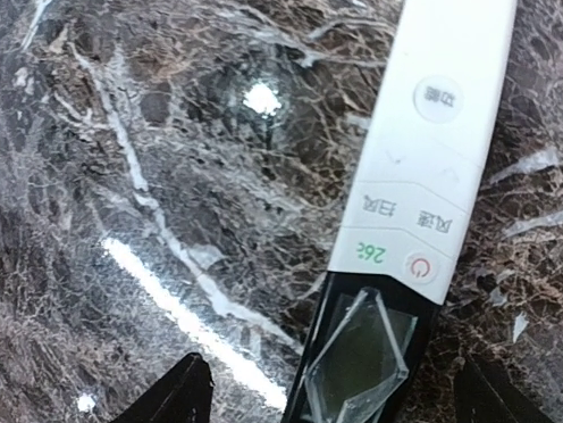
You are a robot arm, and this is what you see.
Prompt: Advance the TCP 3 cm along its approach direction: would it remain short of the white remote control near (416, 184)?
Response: No

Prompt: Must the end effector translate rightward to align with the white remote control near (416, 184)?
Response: Yes

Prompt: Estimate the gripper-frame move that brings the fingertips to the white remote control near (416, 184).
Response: Right: 1.8 cm, up: 4.9 cm, forward: 1.6 cm

